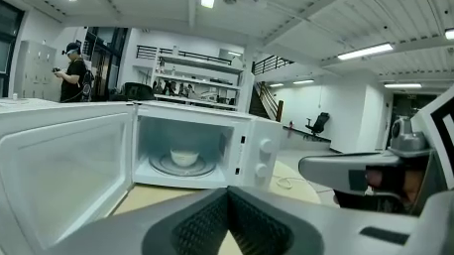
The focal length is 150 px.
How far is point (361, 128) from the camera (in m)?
3.55
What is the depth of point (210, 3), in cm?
198.4
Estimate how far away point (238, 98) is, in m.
3.69
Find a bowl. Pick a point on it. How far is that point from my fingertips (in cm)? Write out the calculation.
Where the fingertips would meet: pixel (235, 183), depth ≈ 11.0 cm
Bowl: pixel (183, 158), depth ≈ 48.7 cm
Ahead = object depth − fingertip depth = 48.7 − 11.0 = 37.7 cm
Right of the fingertips ≈ -14.8 cm
Down from the fingertips ≈ 9.5 cm
Distance = √(ahead² + right² + down²) = √(37.7² + (-14.8)² + 9.5²) = 41.6 cm
